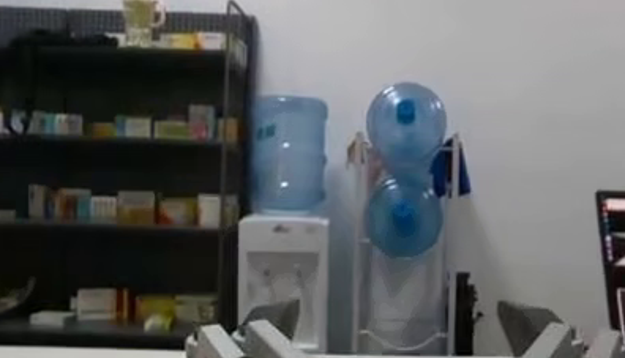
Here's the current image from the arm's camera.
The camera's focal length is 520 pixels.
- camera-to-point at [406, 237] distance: 5.4 feet.
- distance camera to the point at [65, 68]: 7.1 feet.
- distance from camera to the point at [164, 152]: 7.2 feet.
